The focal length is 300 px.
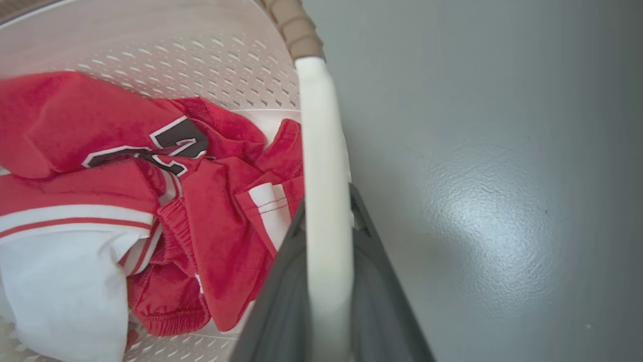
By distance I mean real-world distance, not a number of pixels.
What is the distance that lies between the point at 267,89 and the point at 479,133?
0.154 m

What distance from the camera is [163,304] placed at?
23.1cm

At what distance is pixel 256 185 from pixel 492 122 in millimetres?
171

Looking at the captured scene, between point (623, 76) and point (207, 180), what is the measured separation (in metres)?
0.281

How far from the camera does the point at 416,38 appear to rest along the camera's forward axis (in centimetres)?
22.6

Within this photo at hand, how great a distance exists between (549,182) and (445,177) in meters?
0.065

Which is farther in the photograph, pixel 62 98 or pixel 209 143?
pixel 209 143

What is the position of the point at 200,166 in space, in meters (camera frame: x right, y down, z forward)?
(-0.082, -0.010, 0.203)

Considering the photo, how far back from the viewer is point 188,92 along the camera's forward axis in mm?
221

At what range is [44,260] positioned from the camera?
19.4cm

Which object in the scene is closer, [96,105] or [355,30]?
[96,105]

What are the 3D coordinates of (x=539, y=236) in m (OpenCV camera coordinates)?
(0.143, 0.036, 0.196)

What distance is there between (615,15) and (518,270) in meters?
0.183

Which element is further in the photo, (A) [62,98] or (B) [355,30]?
(B) [355,30]

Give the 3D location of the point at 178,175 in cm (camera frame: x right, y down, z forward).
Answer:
(-10.6, -0.4, 22.2)

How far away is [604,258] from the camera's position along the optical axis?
0.183m

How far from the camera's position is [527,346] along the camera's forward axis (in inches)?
7.69

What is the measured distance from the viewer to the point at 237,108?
239 millimetres

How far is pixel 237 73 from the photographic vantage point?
0.646ft

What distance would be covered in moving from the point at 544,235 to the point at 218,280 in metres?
0.219

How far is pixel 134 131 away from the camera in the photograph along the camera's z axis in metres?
0.206
